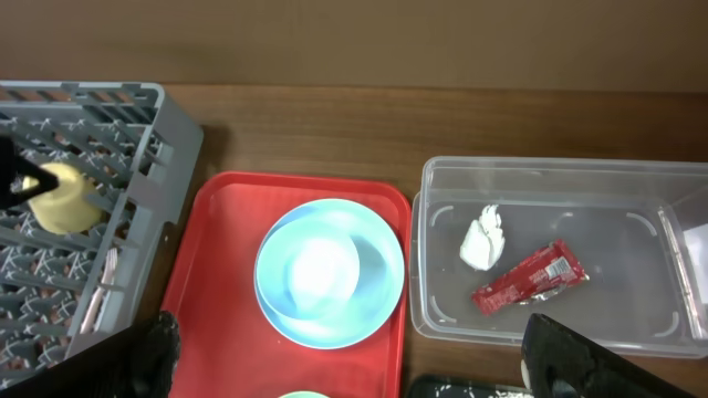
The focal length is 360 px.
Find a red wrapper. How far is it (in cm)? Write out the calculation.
Location: (551, 270)
Endpoints: (480, 308), (574, 258)
Span in the image = sqrt((574 - 480)^2 + (308 - 258)^2) = 106 px
Physical span ≈ 12.9 cm
Depth = focal length * physical span / span in the image = 360 * 12.9 / 106 = 43.8 cm
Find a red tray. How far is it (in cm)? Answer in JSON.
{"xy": [241, 360], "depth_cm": 42.5}
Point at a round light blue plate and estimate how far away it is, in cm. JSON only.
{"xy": [337, 331], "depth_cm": 42.4}
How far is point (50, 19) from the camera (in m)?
0.518
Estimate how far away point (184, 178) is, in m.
0.520
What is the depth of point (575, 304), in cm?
41.3
